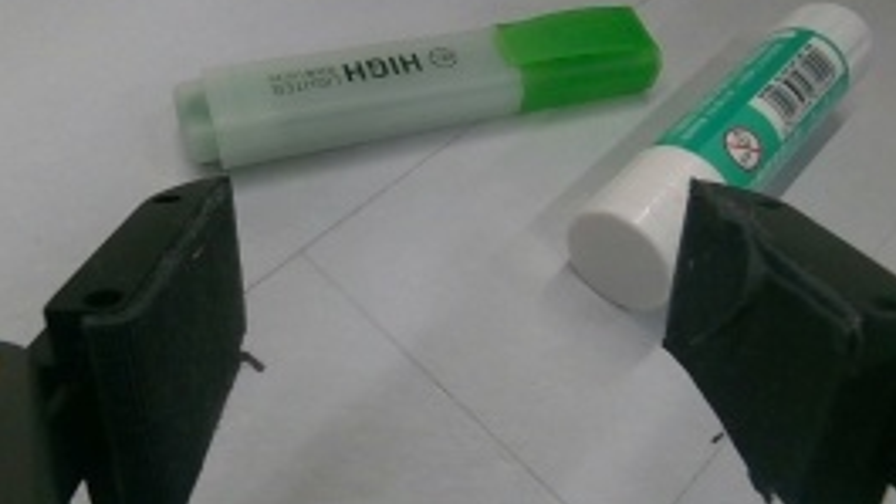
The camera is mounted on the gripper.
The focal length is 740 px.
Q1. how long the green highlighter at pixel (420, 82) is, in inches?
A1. 4.7 inches

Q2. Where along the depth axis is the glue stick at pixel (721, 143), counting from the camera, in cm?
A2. 15.5 centimeters

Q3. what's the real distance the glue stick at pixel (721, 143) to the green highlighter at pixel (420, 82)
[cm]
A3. 6.9 centimeters

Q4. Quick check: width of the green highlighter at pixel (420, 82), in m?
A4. 0.022 meters

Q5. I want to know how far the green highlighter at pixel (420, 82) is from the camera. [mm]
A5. 174 millimeters

